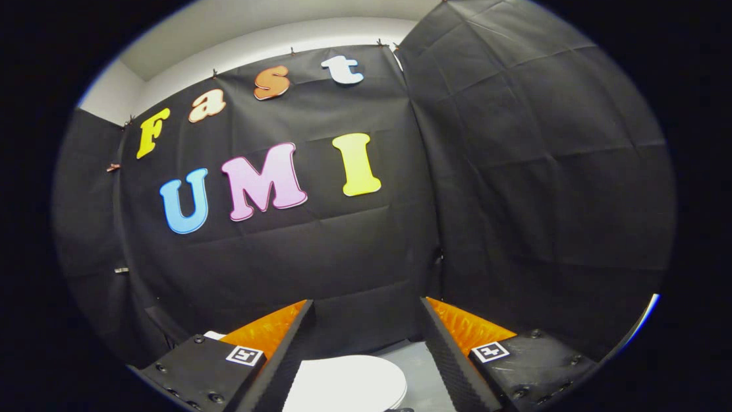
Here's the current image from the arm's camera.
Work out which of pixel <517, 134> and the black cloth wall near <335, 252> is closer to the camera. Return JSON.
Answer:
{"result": "pixel <517, 134>"}
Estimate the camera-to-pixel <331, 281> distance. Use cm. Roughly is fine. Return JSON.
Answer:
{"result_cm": 79}
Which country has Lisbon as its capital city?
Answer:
Portugal
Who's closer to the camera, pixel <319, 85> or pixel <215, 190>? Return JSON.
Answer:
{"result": "pixel <215, 190>"}
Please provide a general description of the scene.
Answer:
The photo is a wide-angle, circular view of a space lined with black cloth, on which large colourful letters are displayed. Two gripper fingers with orange sections extend into view from the bottom. A white, rounded surface is visible between them.
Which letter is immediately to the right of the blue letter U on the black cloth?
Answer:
The letter M is immediately to the right of the blue letter U.
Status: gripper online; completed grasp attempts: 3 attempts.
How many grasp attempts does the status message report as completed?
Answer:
The status message reports 3 completed grasp attempts.
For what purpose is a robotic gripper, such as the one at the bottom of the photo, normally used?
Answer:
A robotic gripper is normally used for grasping, holding and moving objects.
